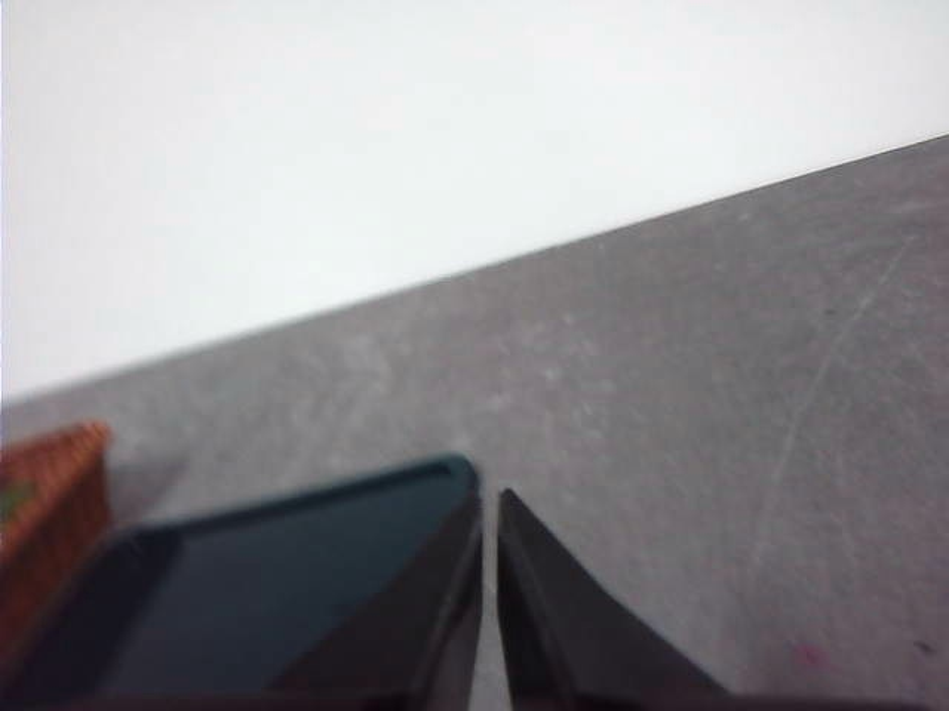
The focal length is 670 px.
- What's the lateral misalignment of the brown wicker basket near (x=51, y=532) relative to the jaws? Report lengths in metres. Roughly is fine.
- Roughly 0.28 m to the left for the brown wicker basket near (x=51, y=532).
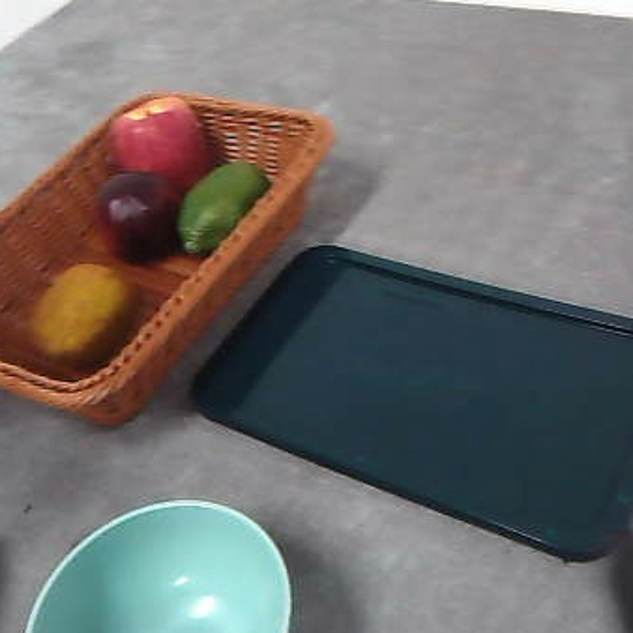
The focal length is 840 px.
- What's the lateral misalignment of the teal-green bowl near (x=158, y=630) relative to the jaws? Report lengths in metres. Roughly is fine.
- Roughly 0.07 m to the left for the teal-green bowl near (x=158, y=630).
